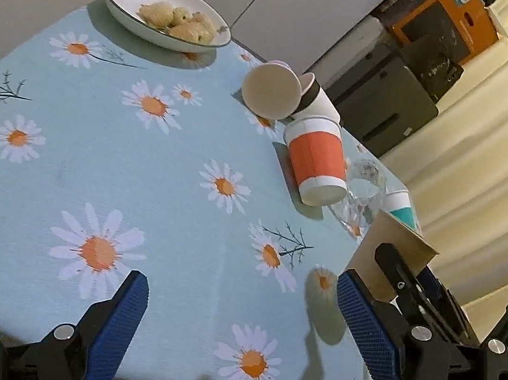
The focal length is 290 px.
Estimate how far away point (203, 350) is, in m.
0.175
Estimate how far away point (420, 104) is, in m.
1.110
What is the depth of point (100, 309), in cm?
8.3
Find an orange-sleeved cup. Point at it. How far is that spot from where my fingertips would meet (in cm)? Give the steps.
Where the fingertips would meet: pixel (244, 275), depth ≈ 13.1 cm
Orange-sleeved cup: pixel (312, 138), depth ≈ 32.3 cm
Ahead = object depth − fingertip depth = 32.3 − 13.1 = 19.2 cm
Right of the fingertips ≈ 7.8 cm
Down from the fingertips ≈ -10.5 cm
Straight-line distance = √(ahead² + right² + down²) = √(19.2² + 7.8² + (-10.5)²) = 23.2 cm
